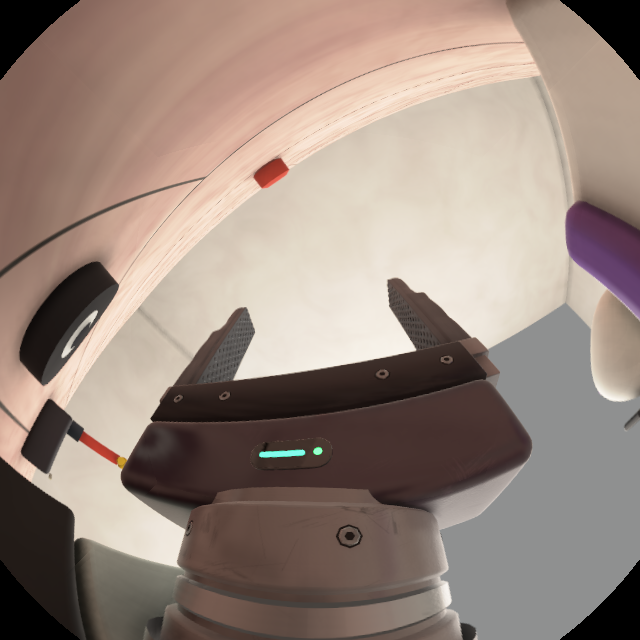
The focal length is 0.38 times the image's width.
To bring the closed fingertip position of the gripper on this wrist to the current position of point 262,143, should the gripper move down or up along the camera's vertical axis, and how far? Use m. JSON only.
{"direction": "up", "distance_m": 0.098}

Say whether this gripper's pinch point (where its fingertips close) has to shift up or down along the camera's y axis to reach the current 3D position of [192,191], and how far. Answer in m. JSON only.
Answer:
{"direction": "up", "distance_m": 0.063}

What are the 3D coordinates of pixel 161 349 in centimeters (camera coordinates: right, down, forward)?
(-122.7, 22.8, 157.7)

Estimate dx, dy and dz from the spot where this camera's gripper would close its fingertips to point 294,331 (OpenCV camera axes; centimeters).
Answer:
(-17.2, 8.9, 144.6)

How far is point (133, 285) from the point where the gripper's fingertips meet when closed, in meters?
0.22

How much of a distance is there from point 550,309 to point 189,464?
8.402 ft

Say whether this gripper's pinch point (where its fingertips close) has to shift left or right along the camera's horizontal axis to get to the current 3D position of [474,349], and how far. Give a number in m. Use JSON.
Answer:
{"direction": "right", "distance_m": 0.061}

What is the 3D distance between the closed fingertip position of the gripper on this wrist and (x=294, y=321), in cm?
140.4

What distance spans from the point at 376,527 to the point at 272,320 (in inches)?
62.29

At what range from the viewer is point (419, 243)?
4.050 ft

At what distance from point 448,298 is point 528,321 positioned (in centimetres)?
98.9

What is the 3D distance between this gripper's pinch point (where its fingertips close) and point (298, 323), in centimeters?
141.1

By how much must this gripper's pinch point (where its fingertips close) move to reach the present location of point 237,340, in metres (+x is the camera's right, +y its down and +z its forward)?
(-0.054, 0.024, -0.029)

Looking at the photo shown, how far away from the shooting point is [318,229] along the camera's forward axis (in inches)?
47.54

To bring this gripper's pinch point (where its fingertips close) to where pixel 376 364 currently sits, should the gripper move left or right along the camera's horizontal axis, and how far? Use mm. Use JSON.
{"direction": "right", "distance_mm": 19}

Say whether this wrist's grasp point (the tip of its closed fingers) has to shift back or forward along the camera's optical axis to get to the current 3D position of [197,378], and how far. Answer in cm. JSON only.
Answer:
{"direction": "back", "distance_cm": 8.1}

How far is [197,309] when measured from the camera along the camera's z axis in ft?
5.00

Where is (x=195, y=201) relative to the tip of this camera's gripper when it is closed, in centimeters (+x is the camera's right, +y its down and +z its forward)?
(-8.6, -7.3, -4.6)

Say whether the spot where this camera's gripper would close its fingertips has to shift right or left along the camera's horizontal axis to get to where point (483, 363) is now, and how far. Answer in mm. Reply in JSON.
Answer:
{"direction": "right", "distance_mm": 62}

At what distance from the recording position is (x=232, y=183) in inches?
7.19
